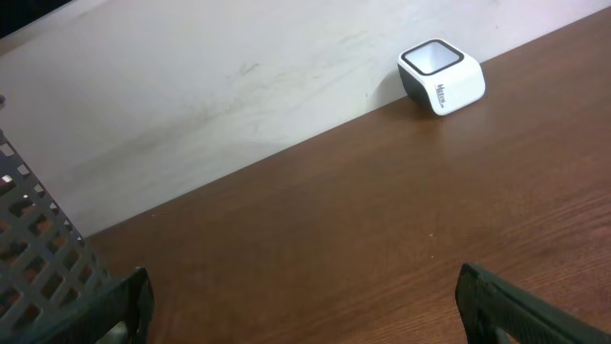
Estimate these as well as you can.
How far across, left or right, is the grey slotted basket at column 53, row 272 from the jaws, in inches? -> 9.4 in left
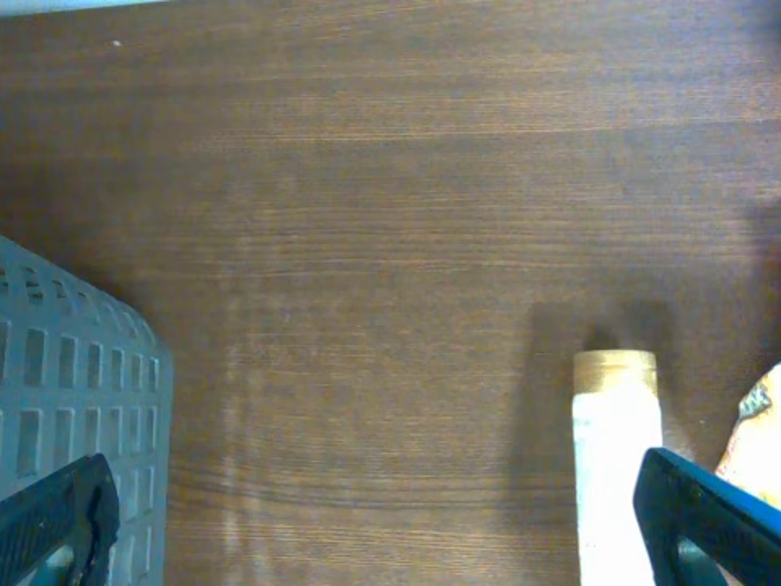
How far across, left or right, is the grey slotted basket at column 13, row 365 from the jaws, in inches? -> 6.0 in left
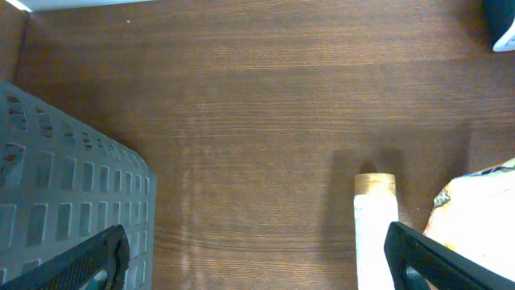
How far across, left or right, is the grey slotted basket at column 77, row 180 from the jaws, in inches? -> 6.0 in left
